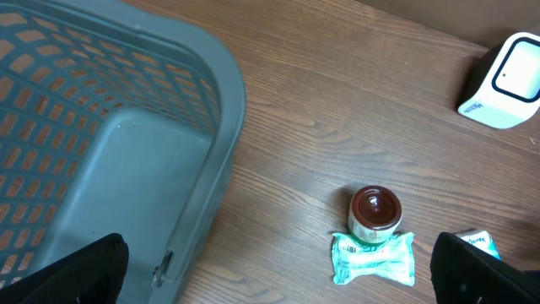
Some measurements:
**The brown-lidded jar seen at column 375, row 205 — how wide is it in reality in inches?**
2.5

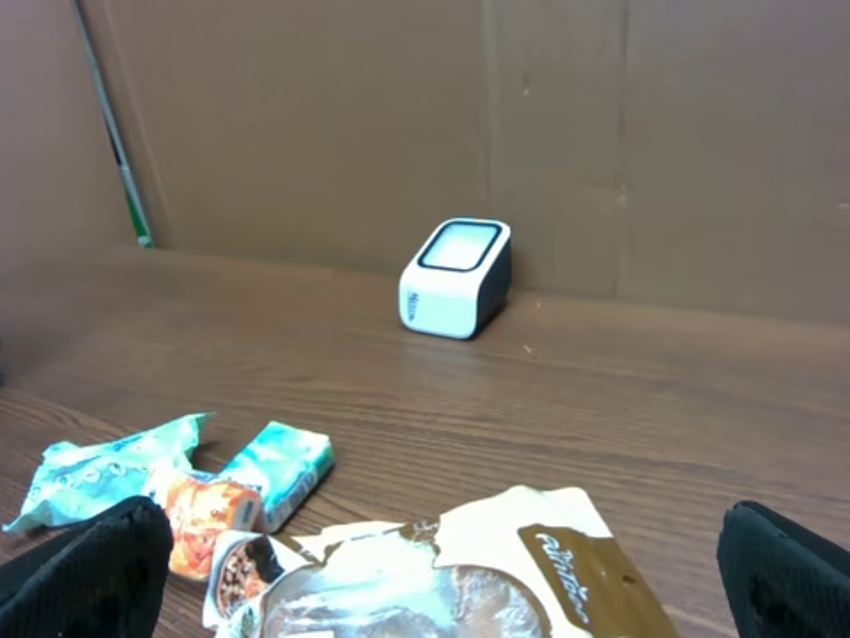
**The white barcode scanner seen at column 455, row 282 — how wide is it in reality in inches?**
4.6

